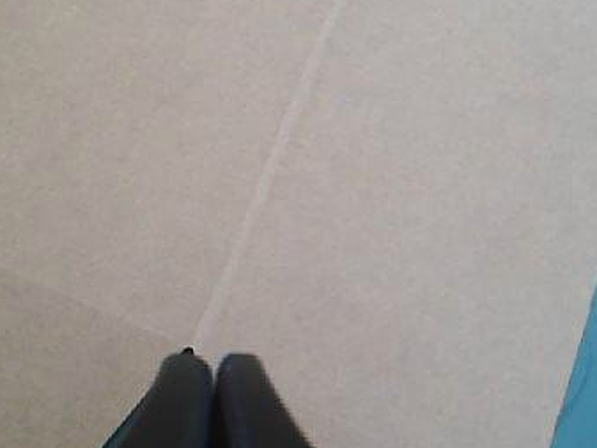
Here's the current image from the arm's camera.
Query: Measure the straight-line distance from the spot at pixel (6, 162) to the spot at (169, 68). I need it in inches.
Result: 2.3 inches
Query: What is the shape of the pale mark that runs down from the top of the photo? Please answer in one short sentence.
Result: It is a long, narrow and nearly straight strip.
Query: Need depth of the spot at pixel (535, 170) from the camera. I need it in inches.
Result: 10.7 inches
Query: Estimate the camera's range to the spot at pixel (296, 397). I need it in inches.
Result: 9.9 inches
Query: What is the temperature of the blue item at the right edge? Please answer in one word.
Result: Unknown
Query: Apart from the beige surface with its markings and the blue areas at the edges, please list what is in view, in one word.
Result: Gripper
